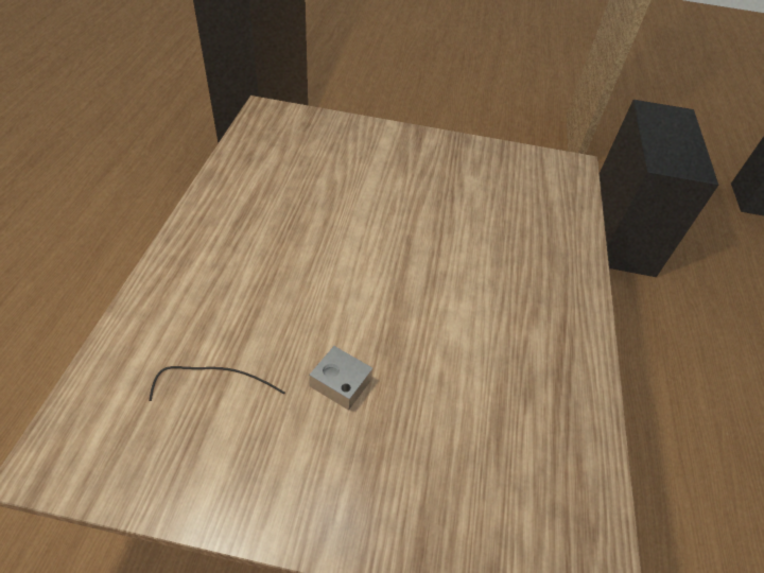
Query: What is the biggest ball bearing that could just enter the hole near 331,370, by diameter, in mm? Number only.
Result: 34
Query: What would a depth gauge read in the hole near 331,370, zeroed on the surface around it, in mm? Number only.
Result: 14
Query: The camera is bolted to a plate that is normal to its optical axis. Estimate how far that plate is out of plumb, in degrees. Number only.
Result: 49
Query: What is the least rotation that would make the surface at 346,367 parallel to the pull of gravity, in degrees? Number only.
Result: 90
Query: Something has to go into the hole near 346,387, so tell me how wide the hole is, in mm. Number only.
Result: 20
